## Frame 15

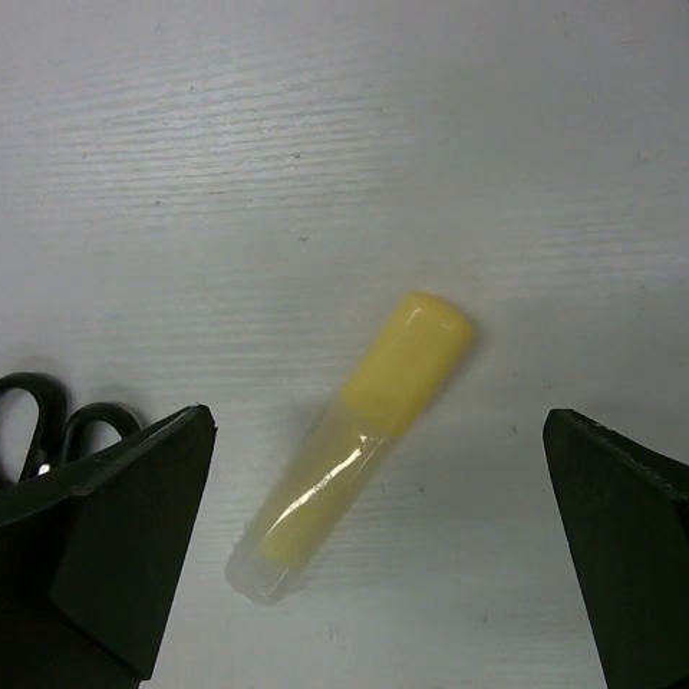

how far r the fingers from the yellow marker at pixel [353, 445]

Looks like 28 millimeters.

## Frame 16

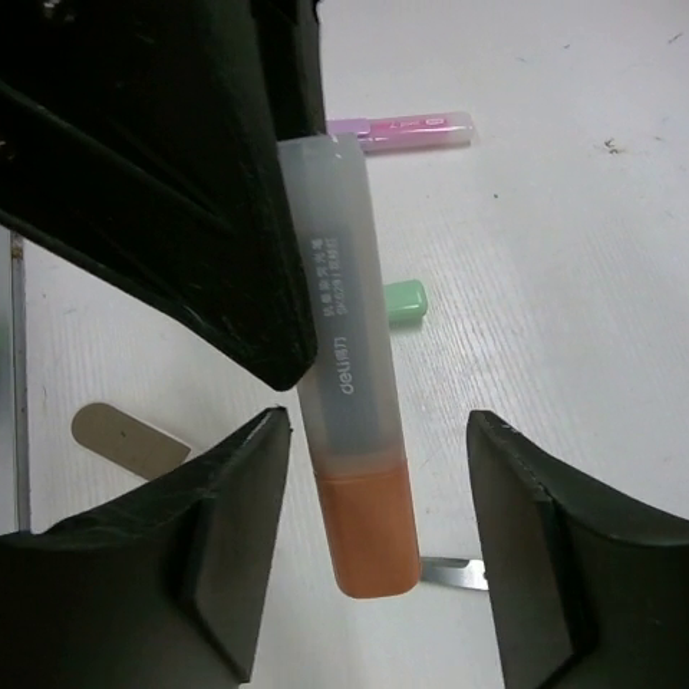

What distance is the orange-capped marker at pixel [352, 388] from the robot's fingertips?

I estimate 24 millimeters.

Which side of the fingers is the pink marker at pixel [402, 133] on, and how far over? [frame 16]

Best guess: 17 millimeters right.

